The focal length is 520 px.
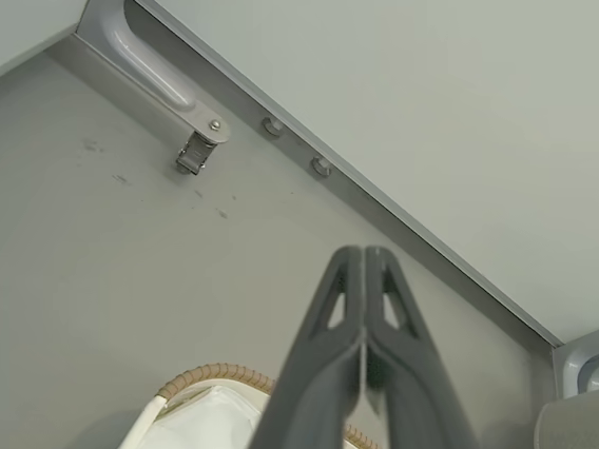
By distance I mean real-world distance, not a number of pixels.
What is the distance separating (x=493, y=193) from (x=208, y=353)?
465mm

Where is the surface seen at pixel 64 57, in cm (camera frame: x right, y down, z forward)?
(-29.4, -21.2, 67.3)

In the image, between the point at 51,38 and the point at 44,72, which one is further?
the point at 44,72

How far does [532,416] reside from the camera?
0.86 meters

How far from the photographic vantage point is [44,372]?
48.1cm

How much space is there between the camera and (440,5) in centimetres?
60.0

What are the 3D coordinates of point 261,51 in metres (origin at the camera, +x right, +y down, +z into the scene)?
(-0.050, -0.238, 0.707)

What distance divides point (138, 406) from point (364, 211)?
19.64 inches

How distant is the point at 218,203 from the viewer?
70.2cm

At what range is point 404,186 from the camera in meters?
0.78

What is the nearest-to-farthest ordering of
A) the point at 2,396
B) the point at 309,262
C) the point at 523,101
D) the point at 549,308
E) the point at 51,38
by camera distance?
the point at 2,396, the point at 51,38, the point at 523,101, the point at 309,262, the point at 549,308

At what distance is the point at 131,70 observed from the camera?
2.032 ft

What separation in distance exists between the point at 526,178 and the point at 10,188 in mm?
646

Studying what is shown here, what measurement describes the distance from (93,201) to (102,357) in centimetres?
18.1

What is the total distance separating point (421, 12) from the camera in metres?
0.61

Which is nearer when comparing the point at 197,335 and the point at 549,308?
the point at 197,335

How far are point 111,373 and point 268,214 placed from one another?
315mm

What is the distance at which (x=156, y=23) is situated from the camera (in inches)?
29.78

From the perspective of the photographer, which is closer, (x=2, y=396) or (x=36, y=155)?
(x=2, y=396)

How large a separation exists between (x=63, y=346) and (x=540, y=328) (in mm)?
776

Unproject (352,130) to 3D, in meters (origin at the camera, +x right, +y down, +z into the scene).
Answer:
(0.080, -0.139, 0.745)

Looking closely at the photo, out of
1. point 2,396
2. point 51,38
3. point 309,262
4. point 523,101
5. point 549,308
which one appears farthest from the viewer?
point 549,308

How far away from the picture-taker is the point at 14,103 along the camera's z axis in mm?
604
